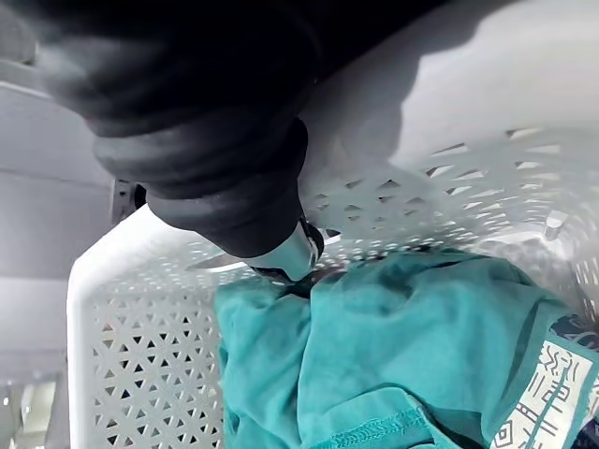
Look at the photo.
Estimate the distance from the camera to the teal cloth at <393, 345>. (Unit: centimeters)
Approximately 14.3 cm.
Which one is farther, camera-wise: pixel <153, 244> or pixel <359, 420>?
Pixel <359, 420>.
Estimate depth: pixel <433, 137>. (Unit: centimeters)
Approximately 6.7 cm.
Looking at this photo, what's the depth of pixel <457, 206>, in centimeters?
Approximately 10.8 cm.
